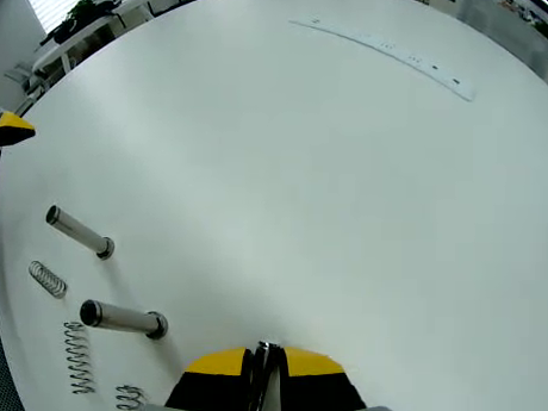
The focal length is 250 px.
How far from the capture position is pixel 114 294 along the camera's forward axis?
0.454 ft

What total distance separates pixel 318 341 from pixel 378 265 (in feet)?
0.184

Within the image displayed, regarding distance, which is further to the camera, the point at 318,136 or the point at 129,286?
the point at 318,136

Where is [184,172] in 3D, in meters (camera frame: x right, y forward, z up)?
(-0.069, 0.184, 0.027)

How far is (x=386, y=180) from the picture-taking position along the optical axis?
165mm

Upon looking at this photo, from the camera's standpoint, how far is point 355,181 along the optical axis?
167mm

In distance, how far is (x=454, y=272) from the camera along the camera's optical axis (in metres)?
0.128

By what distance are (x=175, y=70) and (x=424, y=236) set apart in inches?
12.96

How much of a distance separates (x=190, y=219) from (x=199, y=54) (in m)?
0.266

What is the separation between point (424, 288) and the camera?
0.125 metres

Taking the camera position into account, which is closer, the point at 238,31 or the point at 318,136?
the point at 318,136

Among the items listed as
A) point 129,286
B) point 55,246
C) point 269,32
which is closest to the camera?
point 129,286

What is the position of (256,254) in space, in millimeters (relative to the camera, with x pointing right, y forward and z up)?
(-10, 146, -29)

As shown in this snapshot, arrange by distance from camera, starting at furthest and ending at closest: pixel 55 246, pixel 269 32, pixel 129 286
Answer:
1. pixel 269 32
2. pixel 55 246
3. pixel 129 286

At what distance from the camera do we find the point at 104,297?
13.8 cm

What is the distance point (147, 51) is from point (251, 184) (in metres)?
0.382

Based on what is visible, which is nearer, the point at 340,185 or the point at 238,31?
the point at 340,185

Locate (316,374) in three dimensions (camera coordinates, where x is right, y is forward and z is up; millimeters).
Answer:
(16, 76, -61)

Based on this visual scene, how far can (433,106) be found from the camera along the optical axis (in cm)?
20.8

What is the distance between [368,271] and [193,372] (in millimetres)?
107

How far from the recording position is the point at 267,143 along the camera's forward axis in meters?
0.190

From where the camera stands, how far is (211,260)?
14.7 centimetres

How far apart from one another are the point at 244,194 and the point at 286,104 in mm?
101
